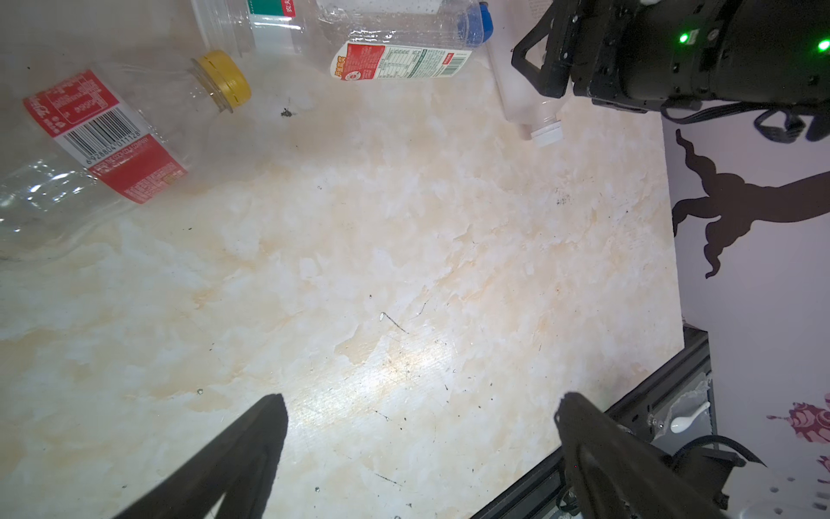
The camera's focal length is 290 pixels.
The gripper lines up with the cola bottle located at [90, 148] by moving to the left.
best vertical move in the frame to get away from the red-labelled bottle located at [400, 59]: down
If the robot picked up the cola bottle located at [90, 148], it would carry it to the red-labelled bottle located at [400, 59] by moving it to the right in the frame.
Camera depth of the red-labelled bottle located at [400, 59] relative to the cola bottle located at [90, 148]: farther.
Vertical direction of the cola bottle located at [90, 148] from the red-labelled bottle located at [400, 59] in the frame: down
